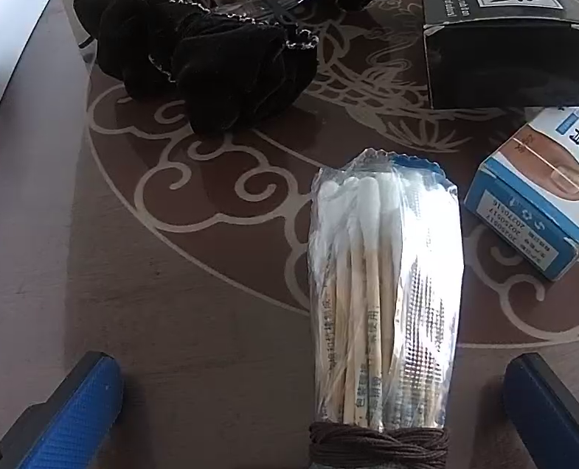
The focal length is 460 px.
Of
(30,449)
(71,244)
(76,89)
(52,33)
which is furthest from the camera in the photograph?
(52,33)

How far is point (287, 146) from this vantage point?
15.9 centimetres

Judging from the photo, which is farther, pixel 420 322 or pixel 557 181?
pixel 557 181

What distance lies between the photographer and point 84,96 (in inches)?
7.25

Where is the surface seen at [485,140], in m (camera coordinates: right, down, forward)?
(0.074, -0.036, 0.159)

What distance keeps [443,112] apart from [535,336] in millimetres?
94

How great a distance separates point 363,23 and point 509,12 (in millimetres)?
99

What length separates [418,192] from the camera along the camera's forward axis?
0.329 ft

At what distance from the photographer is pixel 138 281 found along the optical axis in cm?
13.2

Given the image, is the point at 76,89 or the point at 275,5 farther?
the point at 76,89

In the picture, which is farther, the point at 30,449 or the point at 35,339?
the point at 35,339

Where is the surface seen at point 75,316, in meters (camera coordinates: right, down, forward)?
(-0.065, 0.025, 0.126)

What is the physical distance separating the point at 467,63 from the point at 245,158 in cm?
8.1

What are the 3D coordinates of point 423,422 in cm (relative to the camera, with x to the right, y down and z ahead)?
(2.5, 3.6, 8.0)

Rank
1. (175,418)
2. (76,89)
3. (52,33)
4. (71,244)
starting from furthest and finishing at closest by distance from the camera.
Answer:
1. (52,33)
2. (76,89)
3. (71,244)
4. (175,418)

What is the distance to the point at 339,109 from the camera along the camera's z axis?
0.558 feet

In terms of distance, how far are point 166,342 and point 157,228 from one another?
39 mm

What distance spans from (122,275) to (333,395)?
0.259 feet

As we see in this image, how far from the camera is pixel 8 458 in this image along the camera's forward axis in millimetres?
64

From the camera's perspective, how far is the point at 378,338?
3.41 inches

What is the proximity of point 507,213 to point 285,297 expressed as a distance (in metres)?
0.069

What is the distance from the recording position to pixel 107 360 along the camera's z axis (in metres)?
0.105

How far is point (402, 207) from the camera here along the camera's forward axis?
9.7cm
